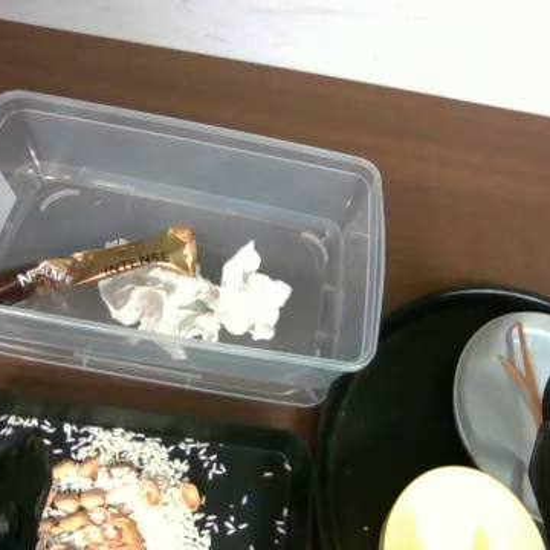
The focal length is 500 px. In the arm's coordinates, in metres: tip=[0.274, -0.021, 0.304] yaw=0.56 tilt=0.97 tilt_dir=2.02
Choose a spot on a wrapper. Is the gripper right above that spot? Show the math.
Wrapper: pixel (112, 265)
Where the gripper would land: (222, 524)
Offset right in the picture ≈ -0.105 m
Offset up in the picture ≈ 0.188 m
Picture right, in the arm's axes = (cos(yaw), sin(yaw)) = (cos(0.56), sin(0.56)) = (0.847, 0.531)
Picture up, in the arm's axes = (-sin(yaw), cos(yaw)) = (-0.531, 0.847)
Move = offset right × picture right + offset up × picture up = -0.105 × (0.847, 0.531) + 0.188 × (-0.531, 0.847) = (-0.189, 0.103) m
New position = tip + move = (0.274, -0.021) + (-0.189, 0.103) = (0.085, 0.082) m
Length of the move = √((-0.189)² + 0.103²) = 0.215 m
Lined up (within 0.02 m)? 0.215 ≥ 0.02, so no
